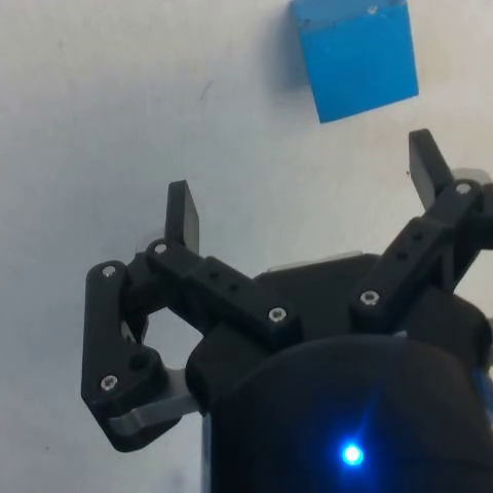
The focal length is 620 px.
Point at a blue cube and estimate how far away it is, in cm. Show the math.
Position in the image: (354, 55)
Endpoints: (305, 62), (412, 38)
Size in pixels = sqrt((412 - 305)**2 + (62 - 38)**2) = 110 px
Actual size ~ 4.9 cm
Depth = focal length * actual size / size in pixels = 620 * 4.9 / 110 = 27.6 cm
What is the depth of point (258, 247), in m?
0.437
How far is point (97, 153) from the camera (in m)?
0.390
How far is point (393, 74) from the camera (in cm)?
30.0
